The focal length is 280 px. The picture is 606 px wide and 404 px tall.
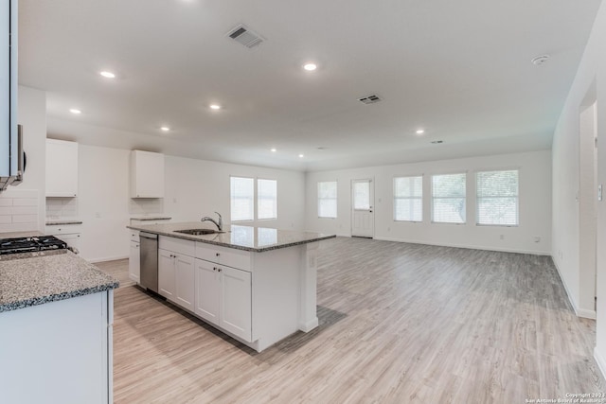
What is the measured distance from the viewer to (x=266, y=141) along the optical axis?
6453mm

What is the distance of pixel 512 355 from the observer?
2.29 metres

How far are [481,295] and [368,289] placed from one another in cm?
145

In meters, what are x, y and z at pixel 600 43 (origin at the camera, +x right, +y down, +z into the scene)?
(2.20, -1.17, 2.07)

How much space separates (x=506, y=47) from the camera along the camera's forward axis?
2.56 metres

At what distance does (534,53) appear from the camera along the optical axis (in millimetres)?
2654

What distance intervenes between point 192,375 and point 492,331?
107 inches

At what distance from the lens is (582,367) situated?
2107mm

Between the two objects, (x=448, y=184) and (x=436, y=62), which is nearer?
(x=436, y=62)

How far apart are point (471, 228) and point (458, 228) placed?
0.93 ft

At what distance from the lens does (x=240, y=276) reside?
7.78 ft

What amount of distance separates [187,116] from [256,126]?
117cm

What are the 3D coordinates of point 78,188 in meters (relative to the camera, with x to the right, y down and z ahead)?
(-4.44, -0.26, 5.52)

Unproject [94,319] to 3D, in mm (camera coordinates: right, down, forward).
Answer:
(-904, 508, 1211)

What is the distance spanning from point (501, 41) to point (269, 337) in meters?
3.28

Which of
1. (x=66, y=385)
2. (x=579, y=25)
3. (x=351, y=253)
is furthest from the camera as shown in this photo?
(x=351, y=253)

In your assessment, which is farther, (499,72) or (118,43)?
(499,72)

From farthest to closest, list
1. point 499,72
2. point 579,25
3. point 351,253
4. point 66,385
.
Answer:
point 351,253, point 499,72, point 579,25, point 66,385

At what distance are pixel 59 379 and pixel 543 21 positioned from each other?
3724 mm

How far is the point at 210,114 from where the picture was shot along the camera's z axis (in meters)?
4.53

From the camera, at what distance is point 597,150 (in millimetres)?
2123

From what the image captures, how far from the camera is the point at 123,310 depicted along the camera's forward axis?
126 inches

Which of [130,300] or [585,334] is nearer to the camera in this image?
[585,334]
